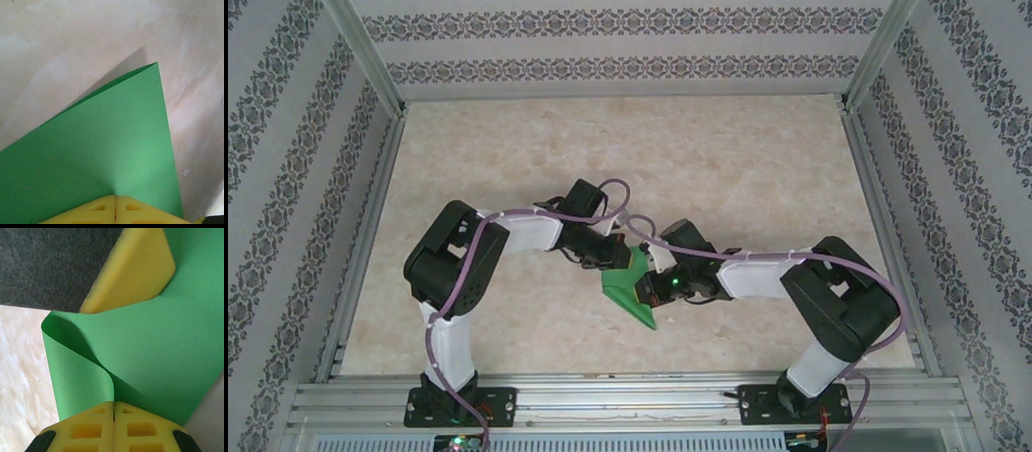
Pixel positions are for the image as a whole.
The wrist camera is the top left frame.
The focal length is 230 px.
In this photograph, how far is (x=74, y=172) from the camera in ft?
0.25

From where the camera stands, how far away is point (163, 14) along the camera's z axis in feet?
0.30

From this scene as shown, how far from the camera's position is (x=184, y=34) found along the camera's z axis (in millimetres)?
104

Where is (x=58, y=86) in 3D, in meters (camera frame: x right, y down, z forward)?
(-0.016, -0.008, 0.068)

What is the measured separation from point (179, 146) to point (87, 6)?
0.267 ft

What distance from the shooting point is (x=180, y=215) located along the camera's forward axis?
0.13 metres

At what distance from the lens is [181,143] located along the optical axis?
119 mm

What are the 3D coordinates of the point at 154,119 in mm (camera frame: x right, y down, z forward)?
(18, 3, 97)

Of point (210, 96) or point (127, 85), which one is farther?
point (210, 96)

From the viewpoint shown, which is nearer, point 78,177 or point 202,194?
point 78,177

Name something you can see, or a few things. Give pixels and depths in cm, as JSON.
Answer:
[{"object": "paper", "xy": [94, 151], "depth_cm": 8.0}]

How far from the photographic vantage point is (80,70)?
7.2 centimetres

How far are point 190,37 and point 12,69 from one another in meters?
0.08

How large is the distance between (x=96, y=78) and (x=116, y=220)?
45 millimetres

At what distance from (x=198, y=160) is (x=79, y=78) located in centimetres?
9.7

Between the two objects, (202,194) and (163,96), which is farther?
(202,194)

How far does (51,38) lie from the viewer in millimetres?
65

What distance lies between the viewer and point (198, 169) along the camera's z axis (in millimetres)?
138
